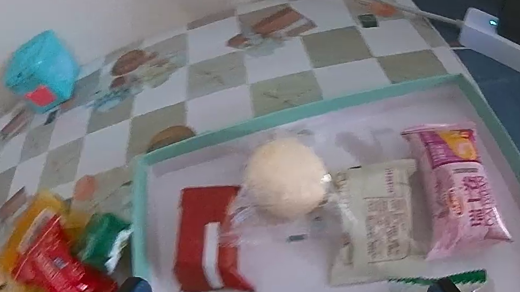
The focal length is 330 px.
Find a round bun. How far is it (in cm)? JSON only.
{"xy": [285, 176], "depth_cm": 21.2}
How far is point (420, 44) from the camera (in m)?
0.315
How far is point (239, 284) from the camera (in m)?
0.207
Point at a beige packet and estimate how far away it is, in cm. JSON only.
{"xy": [374, 224], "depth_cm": 20.9}
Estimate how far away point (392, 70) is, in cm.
30.0
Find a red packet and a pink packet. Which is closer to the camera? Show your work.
Red packet: at (205, 240), depth ≈ 21.3 cm
Pink packet: at (459, 197), depth ≈ 19.0 cm
Comparison: 19.0 < 21.3
Answer: pink packet
